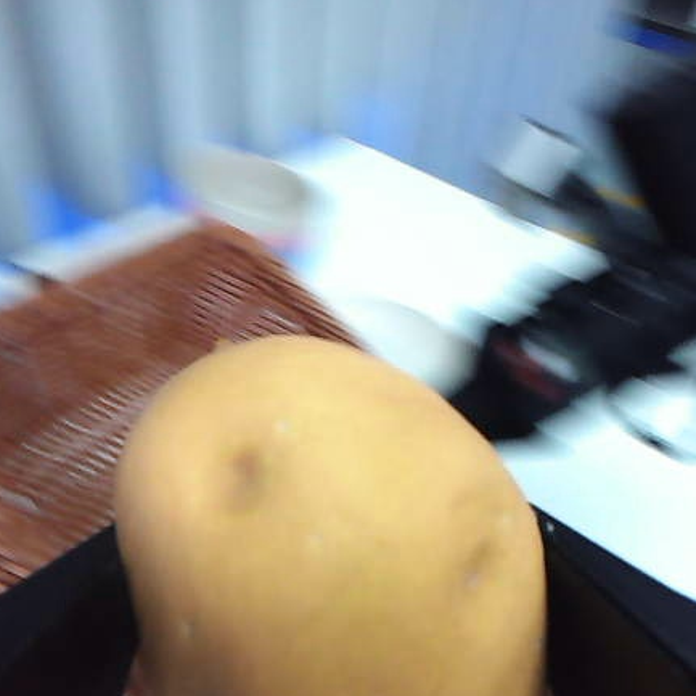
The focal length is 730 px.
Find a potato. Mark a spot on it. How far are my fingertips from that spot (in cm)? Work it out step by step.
Where the fingertips would meet: pixel (334, 529), depth: about 13.3 cm
Potato: pixel (331, 560), depth: about 8.3 cm
Ahead = object depth - fingertip depth = 8.3 - 13.3 = -5.0 cm
Right of the fingertips: about 0.0 cm
Down from the fingertips: about -0.6 cm
Total distance = sqrt(ahead^2 + right^2 + down^2) = sqrt((-5.0)^2 + 0.0^2 + (-0.6)^2) = 5.0 cm
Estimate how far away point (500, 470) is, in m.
0.104
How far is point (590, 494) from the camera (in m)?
0.635
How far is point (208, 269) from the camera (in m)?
0.406
